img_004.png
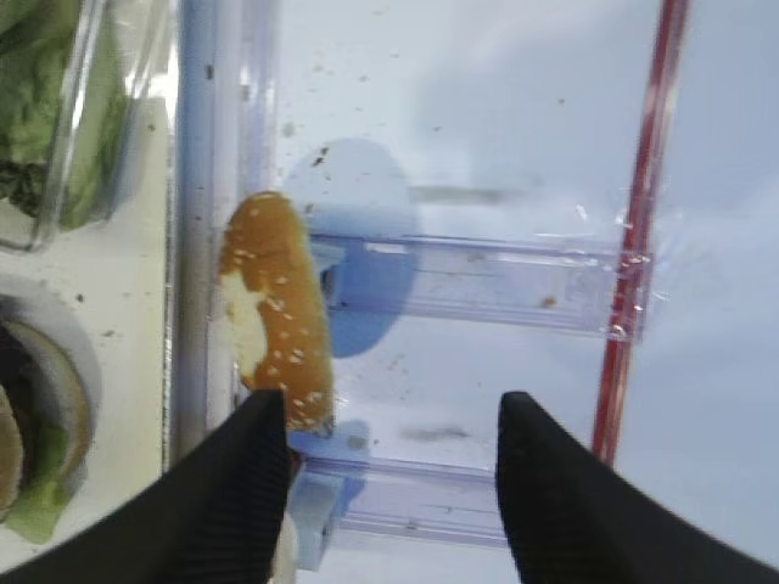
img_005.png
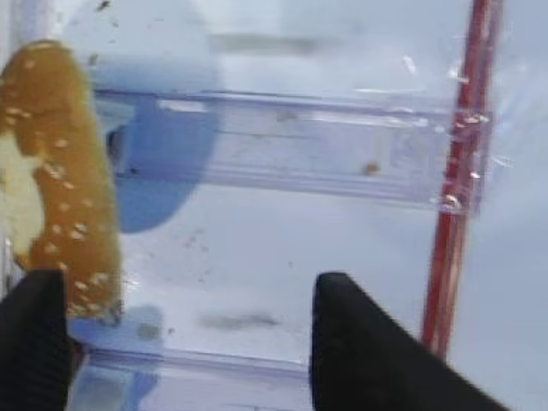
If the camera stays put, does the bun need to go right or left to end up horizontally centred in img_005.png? right
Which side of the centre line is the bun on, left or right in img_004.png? left
